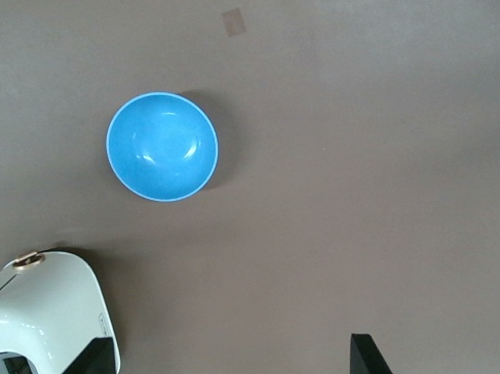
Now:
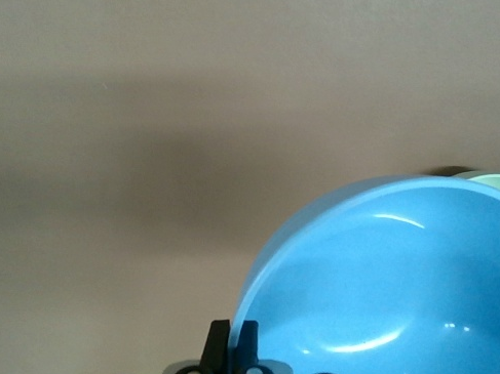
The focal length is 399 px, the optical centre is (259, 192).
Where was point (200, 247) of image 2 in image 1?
[400, 255]
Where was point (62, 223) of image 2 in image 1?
[297, 259]
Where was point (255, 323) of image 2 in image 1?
on the gripper
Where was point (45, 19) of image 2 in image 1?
[285, 115]
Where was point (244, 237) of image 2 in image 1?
[433, 240]
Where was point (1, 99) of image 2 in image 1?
[255, 176]
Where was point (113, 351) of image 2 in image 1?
[337, 360]
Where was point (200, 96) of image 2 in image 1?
[392, 143]
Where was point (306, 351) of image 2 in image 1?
out of view
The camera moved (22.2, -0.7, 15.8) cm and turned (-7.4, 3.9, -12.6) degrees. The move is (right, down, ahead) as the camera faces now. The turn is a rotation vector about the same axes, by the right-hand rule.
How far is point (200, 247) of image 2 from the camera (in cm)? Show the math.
Match in image 1: (400, 255)
Lens distortion: small
With the camera's turn undone = (400, 255) rotated by (7.4, -3.9, 12.6) degrees = (357, 228)
Parallax in x = 357 - 200 = 157 px
Pixels from centre = 357 - 259 = 98 px
Depth = (focal length * move right - pixels from centre * move ahead) / parallax = (399 * 22.2 - 98 * 15.8) / 157 = (8857.8 - 1548.4) / 157 = 7309.4 / 157 = 46.6 cm
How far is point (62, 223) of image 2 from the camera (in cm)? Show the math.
Match in image 1: (297, 259)
Lens distortion: small
With the camera's turn undone = (297, 259) rotated by (7.4, -3.9, 12.6) degrees = (260, 211)
Parallax in x = 260 - 62 = 198 px
Pixels from centre = 260 - 259 = 1 px
Depth = (focal length * move right - pixels from centre * move ahead) / parallax = (399 * 22.2 - 1 * 15.8) / 198 = (8857.8 - 15.8) / 198 = 8842 / 198 = 44.7 cm
